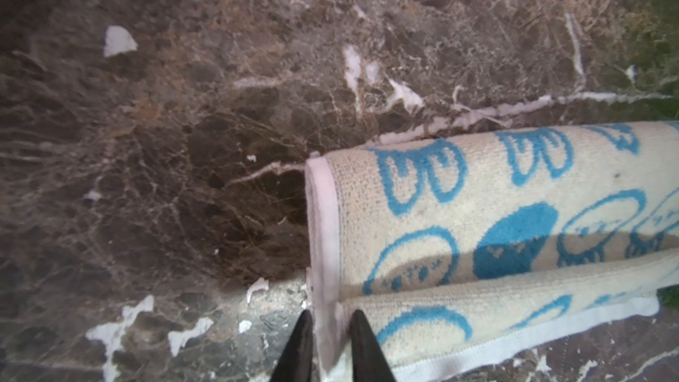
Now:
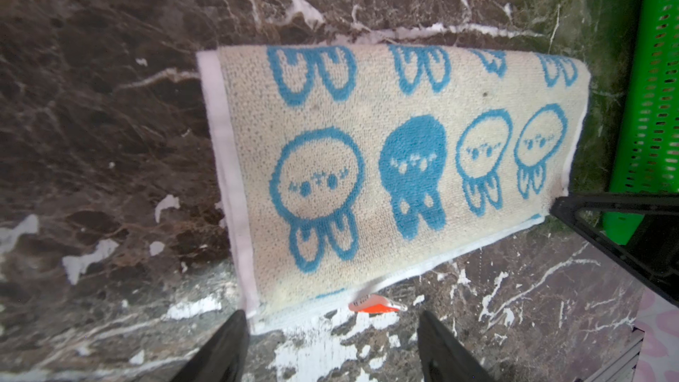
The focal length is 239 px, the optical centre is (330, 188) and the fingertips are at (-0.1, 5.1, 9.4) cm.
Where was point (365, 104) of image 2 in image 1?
[470, 201]
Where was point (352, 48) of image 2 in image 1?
[461, 145]
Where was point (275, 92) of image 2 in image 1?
[384, 207]
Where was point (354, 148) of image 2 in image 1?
[451, 242]
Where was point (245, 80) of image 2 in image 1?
[357, 199]
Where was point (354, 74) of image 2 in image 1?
[464, 175]
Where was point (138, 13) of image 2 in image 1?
[254, 114]
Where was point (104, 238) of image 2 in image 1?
[203, 316]
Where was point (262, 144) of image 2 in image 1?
[364, 252]
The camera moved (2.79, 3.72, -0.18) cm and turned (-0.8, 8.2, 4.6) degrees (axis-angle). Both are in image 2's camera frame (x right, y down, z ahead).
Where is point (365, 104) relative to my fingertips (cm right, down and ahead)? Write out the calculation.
In image 1: (470, 201)
Lens distortion: small, but non-square pixels can throw off triangulation
Depth ≈ 11.1 cm
Right of the camera ≈ 1.6 cm
Down from the camera ≈ -3.6 cm
Offset = (right, down, depth) - fingertips = (1.6, -3.6, 11.1) - (-0.1, 5.1, 9.4) = (1.7, -8.7, 1.7) cm
Is that point where the fingertips would close? no
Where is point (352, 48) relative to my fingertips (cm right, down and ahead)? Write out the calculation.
In image 1: (461, 145)
Lens distortion: small, but non-square pixels can throw off triangulation
Depth ≈ 10.6 cm
Right of the camera ≈ 1.0 cm
Down from the camera ≈ -5.8 cm
Offset = (right, down, depth) - fingertips = (1.0, -5.8, 10.6) - (-0.1, 5.1, 9.4) = (1.1, -10.9, 1.2) cm
Is that point where the fingertips would close? no
